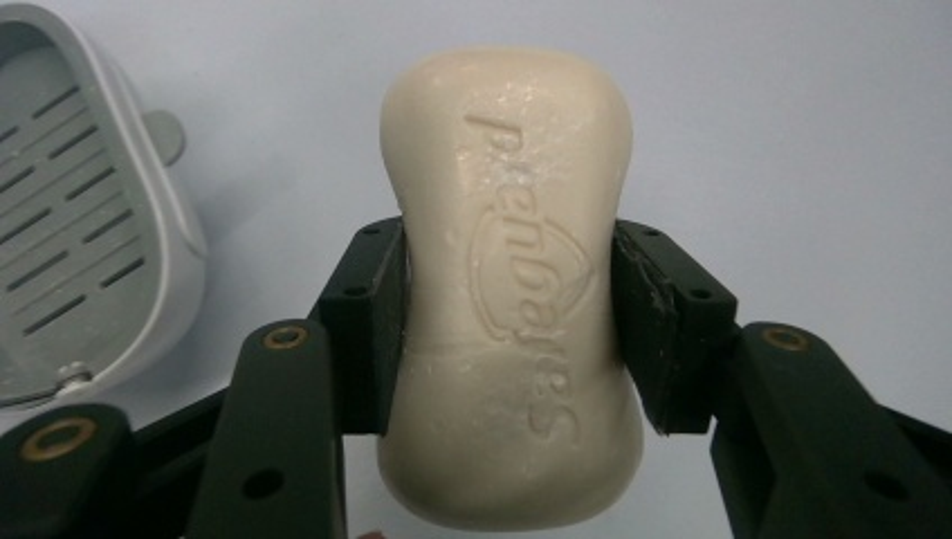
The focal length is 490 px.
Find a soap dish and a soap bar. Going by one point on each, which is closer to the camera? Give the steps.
Soap dish: pixel (99, 234), depth ≈ 15.8 cm
Soap bar: pixel (510, 443), depth ≈ 8.5 cm
Compare the depths: 8.5 < 15.8
Closer: soap bar
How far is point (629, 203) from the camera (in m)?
0.212
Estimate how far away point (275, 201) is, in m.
0.198
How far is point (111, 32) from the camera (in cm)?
20.7
